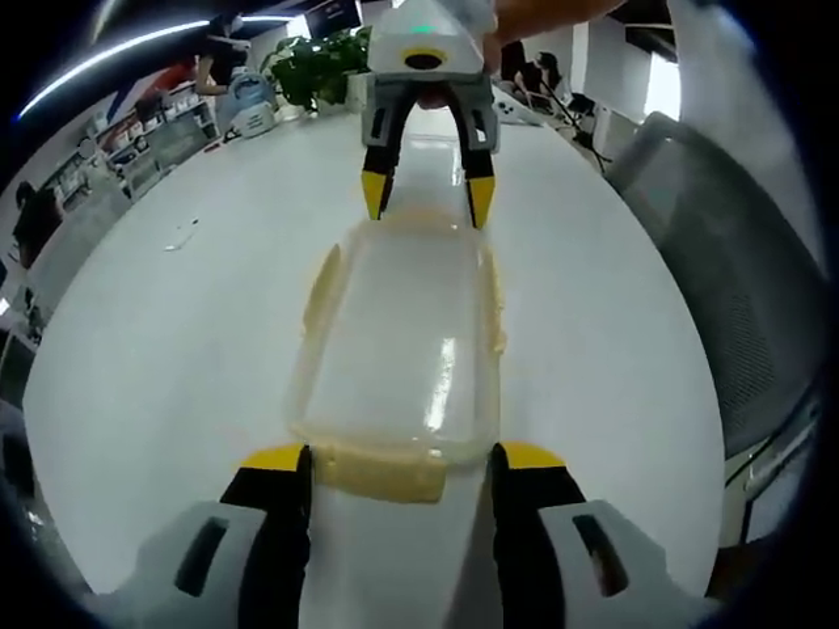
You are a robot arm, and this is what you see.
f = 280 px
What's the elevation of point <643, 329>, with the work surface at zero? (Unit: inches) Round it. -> 0 inches.
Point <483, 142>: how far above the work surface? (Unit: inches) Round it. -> 3 inches.
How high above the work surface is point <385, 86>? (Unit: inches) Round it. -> 5 inches.
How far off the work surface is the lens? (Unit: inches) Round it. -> 5 inches.
